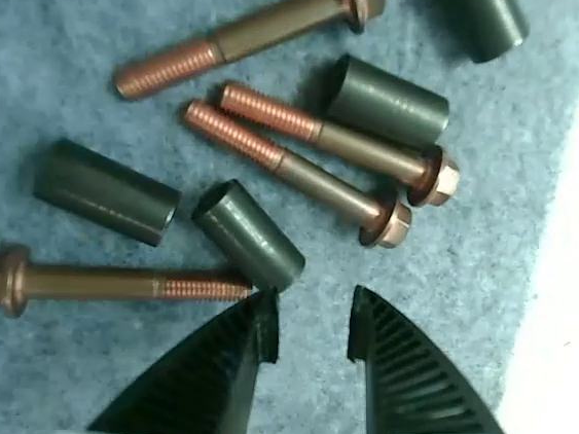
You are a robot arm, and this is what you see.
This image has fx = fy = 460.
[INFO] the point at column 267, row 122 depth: 13.4 cm
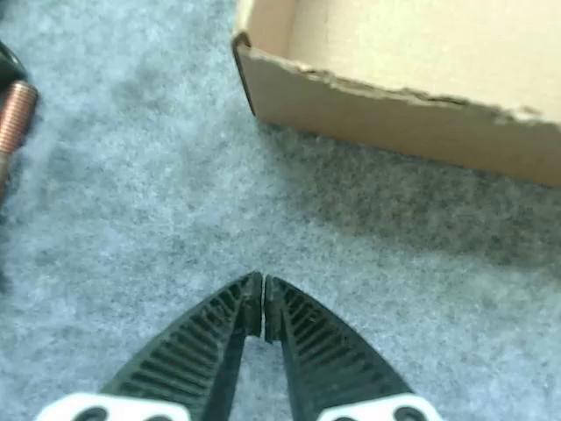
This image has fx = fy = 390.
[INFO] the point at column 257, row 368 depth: 13.1 cm
